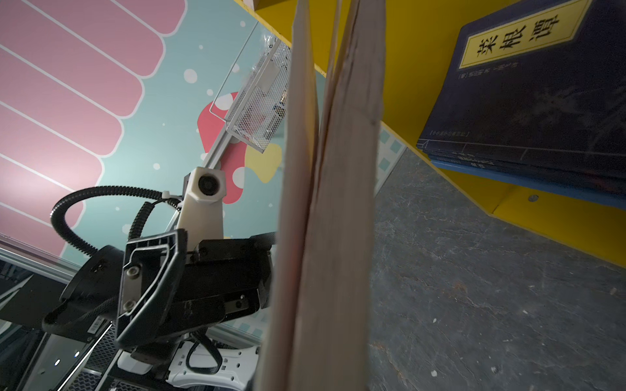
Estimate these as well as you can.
**Question:** In terms of depth, which comes first from the camera: the spot at pixel (188, 216) or the spot at pixel (148, 94)?
1. the spot at pixel (188, 216)
2. the spot at pixel (148, 94)
**Answer:** 1. the spot at pixel (188, 216)

**Question:** Between the spot at pixel (564, 241) and the spot at pixel (354, 335), what's the distance?
1. 7.9 centimeters
2. 3.9 centimeters
3. 32.2 centimeters
4. 15.9 centimeters
**Answer:** 3. 32.2 centimeters

**Question:** Work out how far the spot at pixel (524, 215) is from the camera's viewpoint.
1. 17.3 centimeters
2. 10.7 centimeters
3. 27.7 centimeters
4. 6.7 centimeters
**Answer:** 3. 27.7 centimeters

